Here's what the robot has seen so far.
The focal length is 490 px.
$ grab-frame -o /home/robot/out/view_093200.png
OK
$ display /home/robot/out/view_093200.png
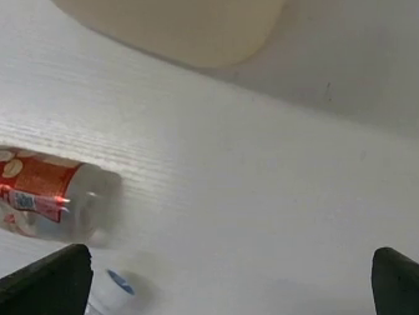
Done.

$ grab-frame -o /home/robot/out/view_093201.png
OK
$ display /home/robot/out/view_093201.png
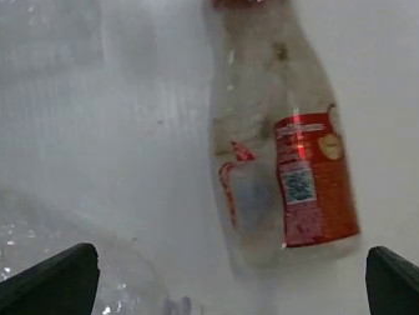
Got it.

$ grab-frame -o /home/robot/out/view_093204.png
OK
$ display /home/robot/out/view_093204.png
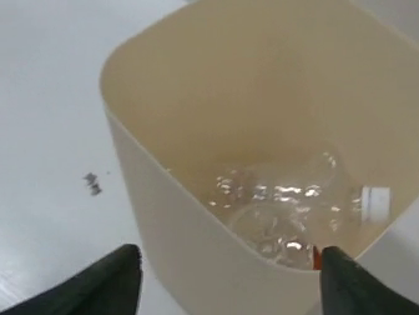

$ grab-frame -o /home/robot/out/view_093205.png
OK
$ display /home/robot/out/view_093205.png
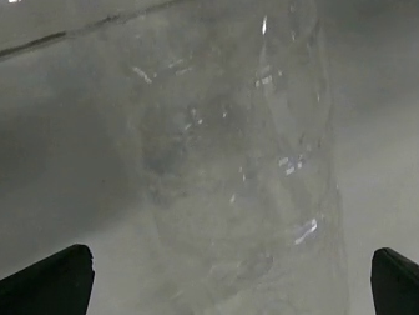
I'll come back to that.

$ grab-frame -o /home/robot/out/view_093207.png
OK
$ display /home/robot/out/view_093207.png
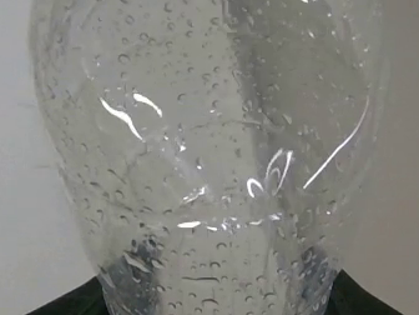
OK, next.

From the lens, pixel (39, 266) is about 0.47 metres away.
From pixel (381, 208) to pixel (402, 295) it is 0.11 metres.
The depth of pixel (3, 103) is 0.50 metres.
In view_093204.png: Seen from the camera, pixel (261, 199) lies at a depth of 0.48 metres.
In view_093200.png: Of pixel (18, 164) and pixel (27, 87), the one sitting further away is pixel (27, 87).
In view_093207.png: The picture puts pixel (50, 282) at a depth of 0.47 metres.
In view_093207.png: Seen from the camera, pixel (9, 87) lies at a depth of 0.51 metres.
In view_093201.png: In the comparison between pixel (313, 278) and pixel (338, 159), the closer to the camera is pixel (338, 159).
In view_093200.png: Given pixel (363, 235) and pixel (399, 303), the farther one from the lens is pixel (363, 235).
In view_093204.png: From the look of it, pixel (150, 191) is 0.32 metres from the camera.
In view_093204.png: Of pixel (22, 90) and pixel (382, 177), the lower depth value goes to pixel (382, 177).
